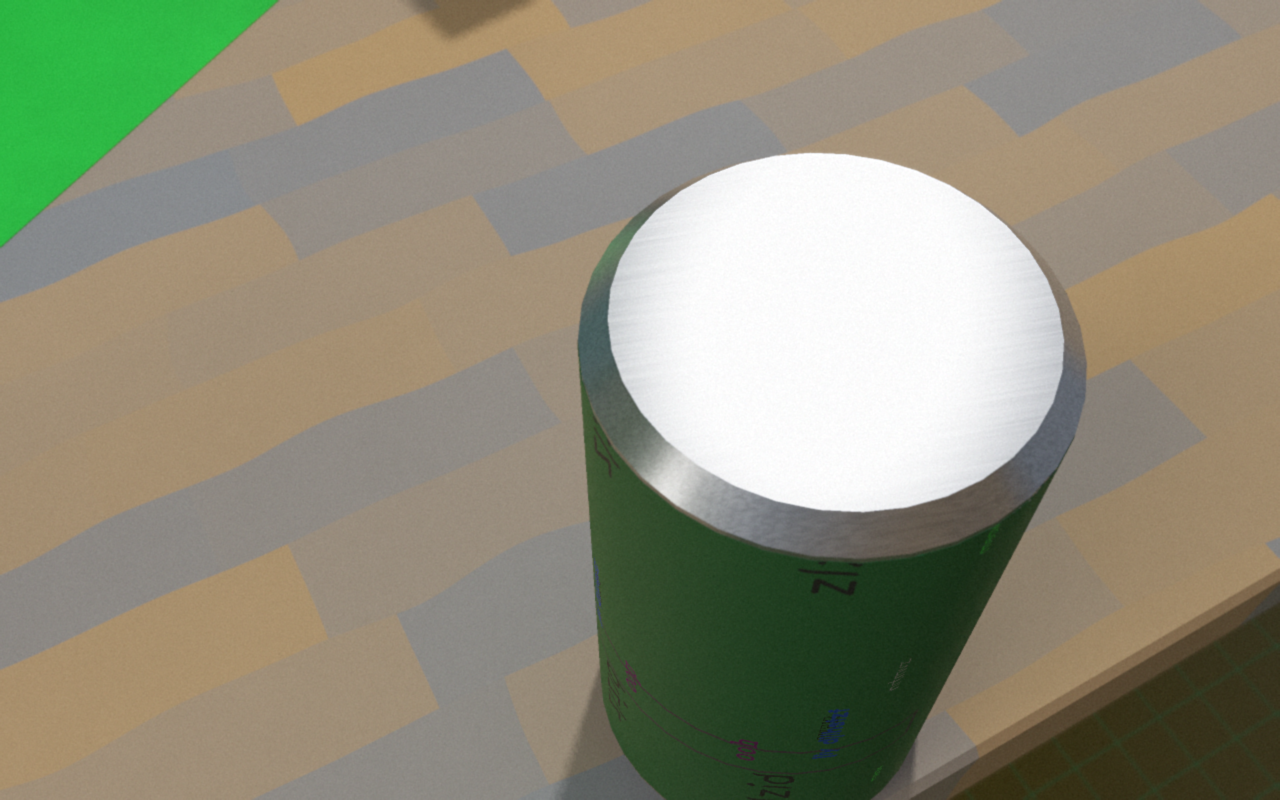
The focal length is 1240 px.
Query: Of the can @ column 809, row 464 and pixel column 516, row 45, which has the smaller depth?
Result: can @ column 809, row 464
Query: If you stretched a string from pixel column 516, row 45 straight to the can @ column 809, row 464, how long would it be? (in cm) Number only.
Result: 26.1
Query: what is distance of pixel column 589, row 263 to the camera
(in cm) Number only.
Result: 32.5
Query: How far away from the viewer does pixel column 628, row 509 sit? (in cm) Number only.
Result: 16.1
Query: At what distance from the camera does pixel column 613, row 600 appear? (in cm) Number only.
Result: 19.3
